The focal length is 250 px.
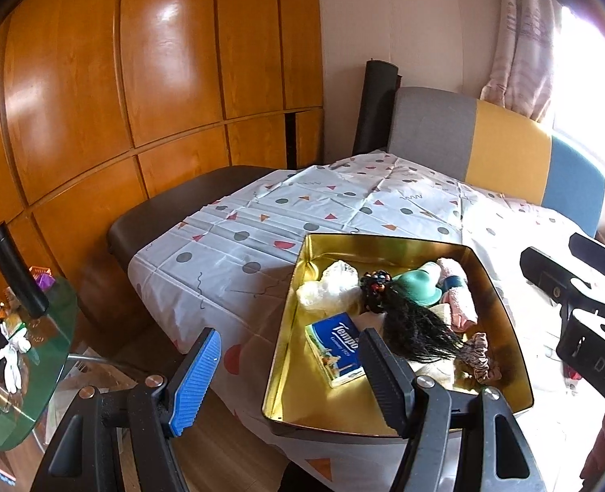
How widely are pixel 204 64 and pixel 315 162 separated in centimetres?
91.7

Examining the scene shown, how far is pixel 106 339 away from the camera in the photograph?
0.666 meters

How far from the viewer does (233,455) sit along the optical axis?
1.641 feet

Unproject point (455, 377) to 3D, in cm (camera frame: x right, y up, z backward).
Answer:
(18.0, -14.6, -21.6)

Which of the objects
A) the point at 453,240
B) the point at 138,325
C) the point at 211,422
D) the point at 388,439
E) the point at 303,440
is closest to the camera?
the point at 388,439

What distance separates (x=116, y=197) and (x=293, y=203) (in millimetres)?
560

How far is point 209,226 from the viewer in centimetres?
50.4

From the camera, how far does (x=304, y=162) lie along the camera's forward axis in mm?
1357

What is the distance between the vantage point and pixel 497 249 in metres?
0.428

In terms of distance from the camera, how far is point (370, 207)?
55.3 centimetres

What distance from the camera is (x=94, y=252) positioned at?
1.917 ft

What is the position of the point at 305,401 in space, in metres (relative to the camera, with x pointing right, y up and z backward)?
(0.004, -0.154, -0.214)

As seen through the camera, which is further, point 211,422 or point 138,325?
point 138,325

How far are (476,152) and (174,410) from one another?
115.5 cm

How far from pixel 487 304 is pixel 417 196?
0.390 metres

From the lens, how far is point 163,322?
0.323 m

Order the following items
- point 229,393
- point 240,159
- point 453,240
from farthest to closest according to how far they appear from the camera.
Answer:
point 240,159
point 453,240
point 229,393

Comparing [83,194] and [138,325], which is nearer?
[83,194]

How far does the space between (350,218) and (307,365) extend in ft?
1.107

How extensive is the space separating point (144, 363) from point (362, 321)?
87.7 centimetres

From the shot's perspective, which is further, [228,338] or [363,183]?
[363,183]

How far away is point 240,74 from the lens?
2.710 ft

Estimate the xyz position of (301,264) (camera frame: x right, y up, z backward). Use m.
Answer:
(-0.001, -0.025, -0.338)
